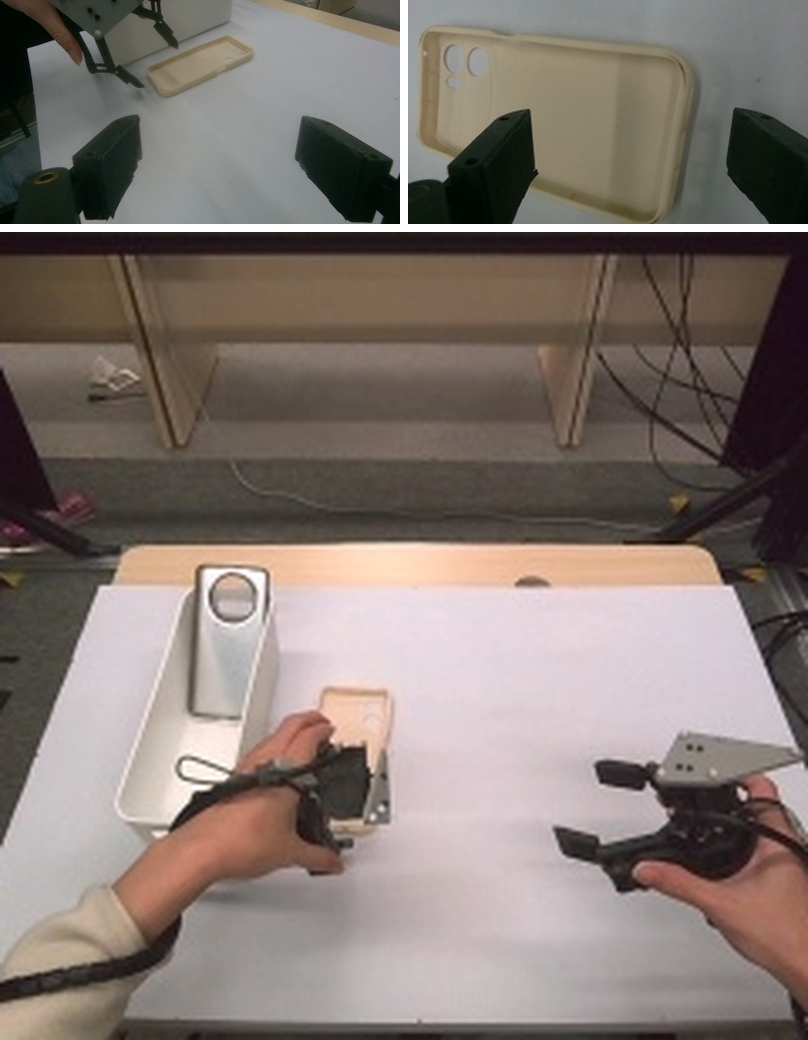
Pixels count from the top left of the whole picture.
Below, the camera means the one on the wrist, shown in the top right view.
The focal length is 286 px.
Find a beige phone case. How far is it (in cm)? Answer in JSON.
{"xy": [554, 126], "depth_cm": 16.0}
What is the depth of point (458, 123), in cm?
19.2
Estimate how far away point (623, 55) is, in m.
0.139
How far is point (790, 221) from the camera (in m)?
0.068
